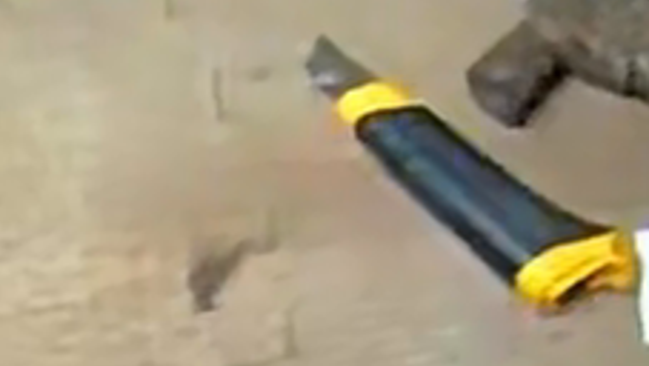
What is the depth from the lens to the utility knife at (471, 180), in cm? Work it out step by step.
Edge pixels: (306, 72), (635, 286)
Actual size across the view ≈ 14.9 cm
Size in pixels = √((635 - 306)² + (286 - 72)²) = 392 px
Focal length ≈ 2010 px
Distance = focal length × actual size / size in pixels = 2010 × 14.9 / 392 = 76.4 cm
